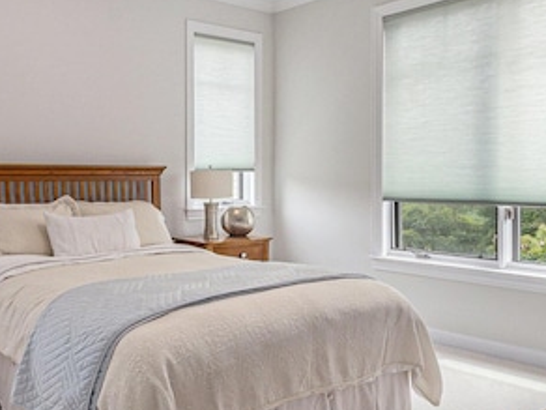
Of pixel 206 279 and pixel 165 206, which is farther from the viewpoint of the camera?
pixel 165 206

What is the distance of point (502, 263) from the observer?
4.52 meters

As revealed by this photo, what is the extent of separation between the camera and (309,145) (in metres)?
5.53

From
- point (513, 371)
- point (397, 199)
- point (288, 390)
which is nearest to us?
point (288, 390)

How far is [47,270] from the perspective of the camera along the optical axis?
3024mm

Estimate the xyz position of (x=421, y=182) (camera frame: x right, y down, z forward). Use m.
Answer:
(1.06, -0.17, 4.81)

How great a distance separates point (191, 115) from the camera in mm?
5124

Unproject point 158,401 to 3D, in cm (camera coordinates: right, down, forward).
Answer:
(-38, 65, 195)

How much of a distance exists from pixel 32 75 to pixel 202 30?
5.54ft

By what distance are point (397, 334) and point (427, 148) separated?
2110 mm

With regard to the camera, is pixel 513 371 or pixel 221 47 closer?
pixel 513 371

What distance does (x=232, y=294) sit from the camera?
8.37ft

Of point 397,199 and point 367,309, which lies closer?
point 367,309

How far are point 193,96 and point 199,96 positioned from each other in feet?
0.30

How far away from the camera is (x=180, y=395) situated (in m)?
2.06

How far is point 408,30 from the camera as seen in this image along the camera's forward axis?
4.88m

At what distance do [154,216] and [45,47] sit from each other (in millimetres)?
1464

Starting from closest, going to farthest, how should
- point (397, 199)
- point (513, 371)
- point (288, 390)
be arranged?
point (288, 390), point (513, 371), point (397, 199)

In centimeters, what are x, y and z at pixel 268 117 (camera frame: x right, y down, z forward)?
(-7, -83, 580)

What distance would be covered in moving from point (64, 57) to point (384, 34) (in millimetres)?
2511

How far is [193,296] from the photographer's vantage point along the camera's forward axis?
2452mm

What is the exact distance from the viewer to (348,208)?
17.3 ft

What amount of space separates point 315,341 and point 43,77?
2.80 meters
